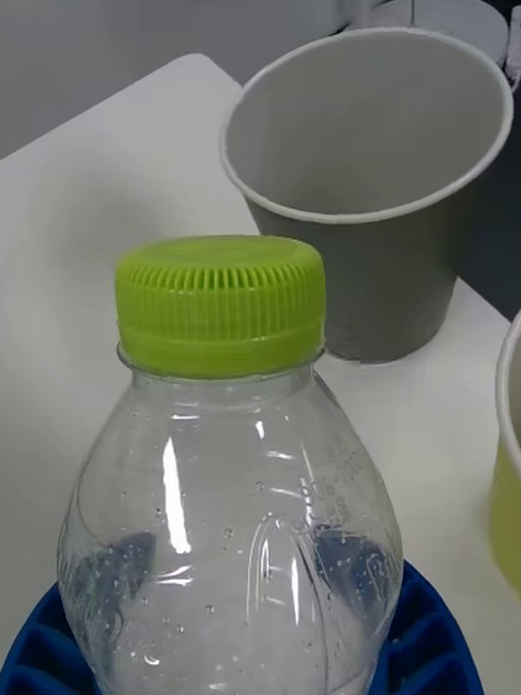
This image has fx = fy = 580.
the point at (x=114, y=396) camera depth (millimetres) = 615
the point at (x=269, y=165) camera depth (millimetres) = 513
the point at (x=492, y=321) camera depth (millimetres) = 568
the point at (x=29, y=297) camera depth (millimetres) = 722
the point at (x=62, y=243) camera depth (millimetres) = 763
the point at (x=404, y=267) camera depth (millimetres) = 424
